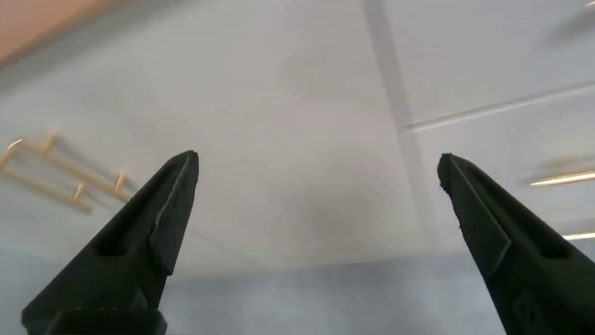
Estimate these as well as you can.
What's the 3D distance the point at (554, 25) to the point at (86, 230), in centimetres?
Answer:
approx. 66.3 centimetres
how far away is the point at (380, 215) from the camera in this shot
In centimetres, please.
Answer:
approx. 48.7 centimetres
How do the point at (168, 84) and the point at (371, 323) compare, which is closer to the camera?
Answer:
the point at (168, 84)
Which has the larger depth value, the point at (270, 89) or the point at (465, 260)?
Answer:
the point at (465, 260)
